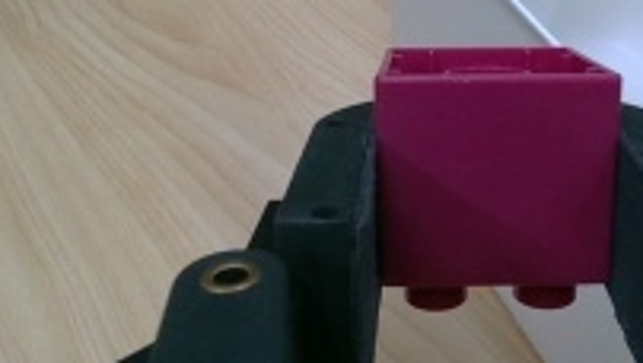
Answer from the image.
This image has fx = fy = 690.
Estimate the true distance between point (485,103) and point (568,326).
About 171 mm apart.
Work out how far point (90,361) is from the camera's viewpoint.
About 285 mm from the camera.
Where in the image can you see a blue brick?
I can't tell, because I don't see any blue brick.
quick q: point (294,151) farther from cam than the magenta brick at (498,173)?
yes
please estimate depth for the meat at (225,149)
I can't see the meat here.
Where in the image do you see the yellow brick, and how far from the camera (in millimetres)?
I can't find the yellow brick in this picture.
